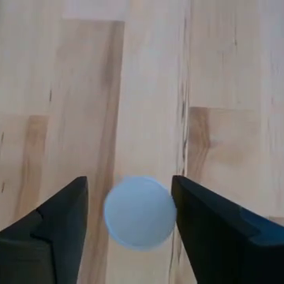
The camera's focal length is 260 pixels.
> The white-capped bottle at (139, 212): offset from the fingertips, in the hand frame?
0.0 centimeters to the right, 0.1 centimeters down, 1.7 centimeters back
